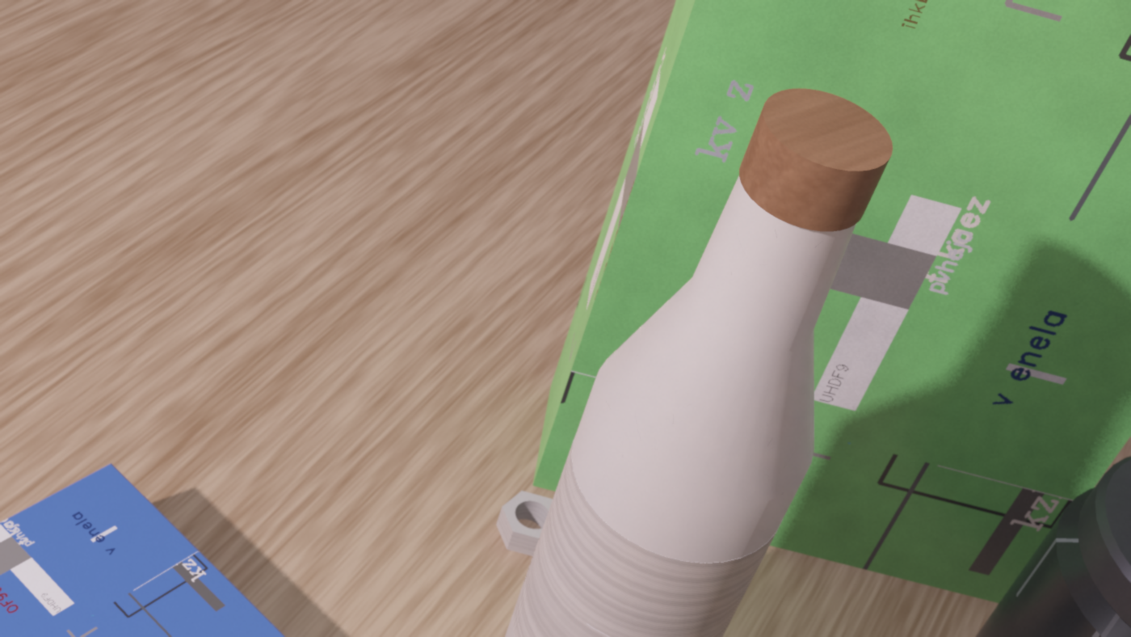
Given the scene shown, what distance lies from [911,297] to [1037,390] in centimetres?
5.8

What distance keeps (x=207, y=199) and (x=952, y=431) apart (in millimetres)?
314

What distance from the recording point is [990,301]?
46.6cm

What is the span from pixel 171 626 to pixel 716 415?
18.1cm

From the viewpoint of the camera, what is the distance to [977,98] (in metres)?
0.420

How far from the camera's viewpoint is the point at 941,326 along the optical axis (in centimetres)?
47.4

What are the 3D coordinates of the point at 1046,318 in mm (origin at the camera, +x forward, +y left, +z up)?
(467, -150, 0)

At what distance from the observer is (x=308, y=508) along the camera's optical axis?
51.4cm

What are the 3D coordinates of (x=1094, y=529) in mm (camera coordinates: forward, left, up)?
(422, -149, -59)

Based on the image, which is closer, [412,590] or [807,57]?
[807,57]

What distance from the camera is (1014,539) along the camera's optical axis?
533 mm

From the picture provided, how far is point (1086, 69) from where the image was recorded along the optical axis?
0.410 meters

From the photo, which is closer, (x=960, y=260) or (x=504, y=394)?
(x=960, y=260)

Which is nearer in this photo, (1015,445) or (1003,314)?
(1003,314)

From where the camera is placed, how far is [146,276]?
577mm

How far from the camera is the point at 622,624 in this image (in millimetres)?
403

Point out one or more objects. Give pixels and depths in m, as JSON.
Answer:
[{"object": "bottle", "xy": [709, 398], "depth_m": 0.358}]

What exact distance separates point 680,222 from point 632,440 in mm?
110
